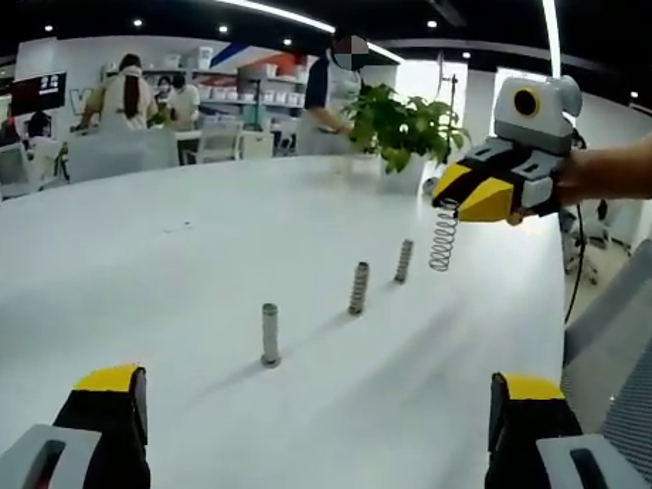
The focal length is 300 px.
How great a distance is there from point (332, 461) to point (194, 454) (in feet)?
0.292

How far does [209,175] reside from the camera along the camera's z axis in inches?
35.83

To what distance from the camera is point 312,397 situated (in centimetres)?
20.7

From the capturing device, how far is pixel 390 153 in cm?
84.3

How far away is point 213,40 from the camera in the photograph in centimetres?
385.3

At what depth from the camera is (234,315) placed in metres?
0.290

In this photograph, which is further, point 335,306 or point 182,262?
point 182,262

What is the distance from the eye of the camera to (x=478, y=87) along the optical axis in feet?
13.753

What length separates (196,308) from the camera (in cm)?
29.1

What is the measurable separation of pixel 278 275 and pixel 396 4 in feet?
15.473

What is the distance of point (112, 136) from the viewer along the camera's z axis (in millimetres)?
877

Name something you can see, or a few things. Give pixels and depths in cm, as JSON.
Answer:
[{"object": "potted plant", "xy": [406, 129], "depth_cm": 83.4}]

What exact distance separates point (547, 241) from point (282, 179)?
2.570ft

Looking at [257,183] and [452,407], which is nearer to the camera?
[452,407]

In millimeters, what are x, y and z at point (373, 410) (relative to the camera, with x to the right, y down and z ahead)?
(35, 125, 199)

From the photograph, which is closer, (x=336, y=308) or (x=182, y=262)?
(x=336, y=308)

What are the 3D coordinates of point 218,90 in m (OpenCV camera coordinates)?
(-1.766, -2.525, 4.230)

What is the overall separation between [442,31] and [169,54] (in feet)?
14.731
